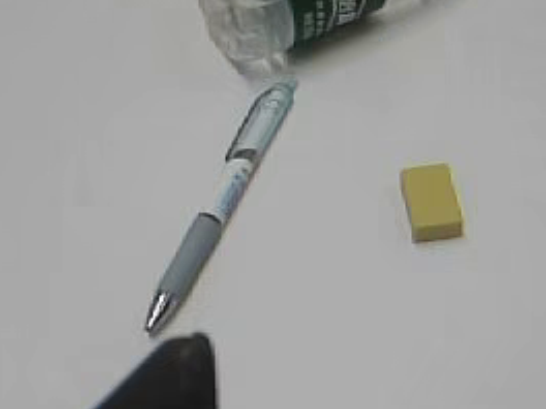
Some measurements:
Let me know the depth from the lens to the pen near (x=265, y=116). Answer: 47.2cm
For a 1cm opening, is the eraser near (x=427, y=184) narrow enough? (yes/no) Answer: no
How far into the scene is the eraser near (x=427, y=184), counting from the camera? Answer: 43.4cm
